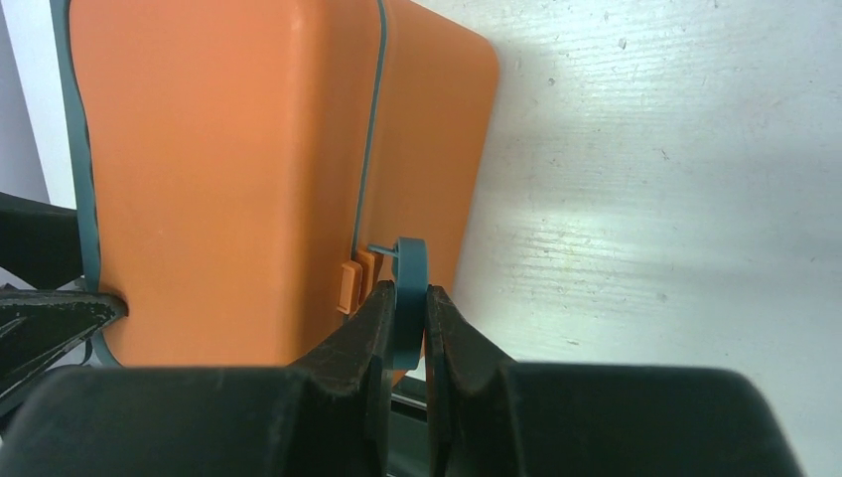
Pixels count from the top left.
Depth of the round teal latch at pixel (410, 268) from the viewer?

Roughly 134 mm.

